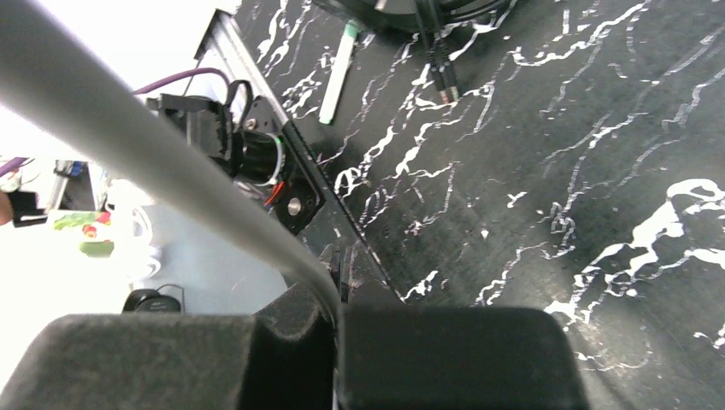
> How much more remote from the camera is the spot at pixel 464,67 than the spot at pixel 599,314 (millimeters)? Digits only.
74
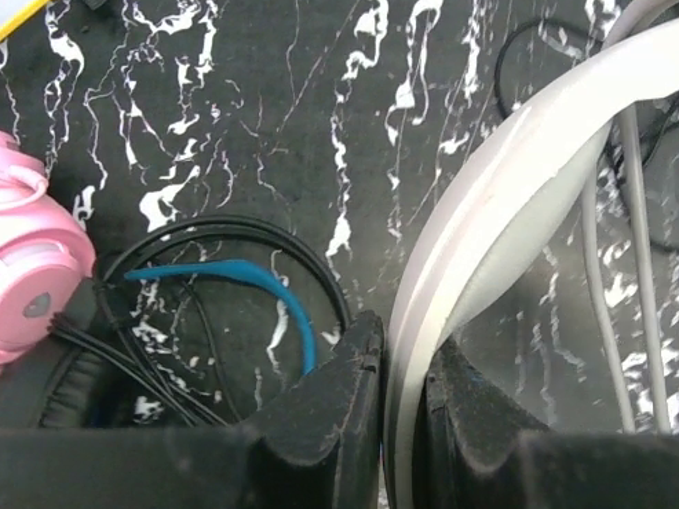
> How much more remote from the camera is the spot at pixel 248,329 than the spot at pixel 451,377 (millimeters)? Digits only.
312
